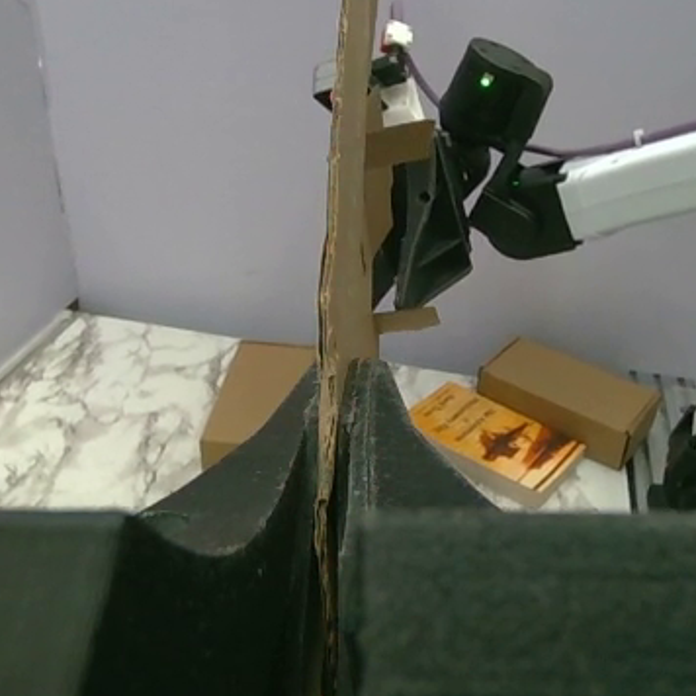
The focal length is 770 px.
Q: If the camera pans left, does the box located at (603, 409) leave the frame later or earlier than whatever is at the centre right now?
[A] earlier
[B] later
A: A
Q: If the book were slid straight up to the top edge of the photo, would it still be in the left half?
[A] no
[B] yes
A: A
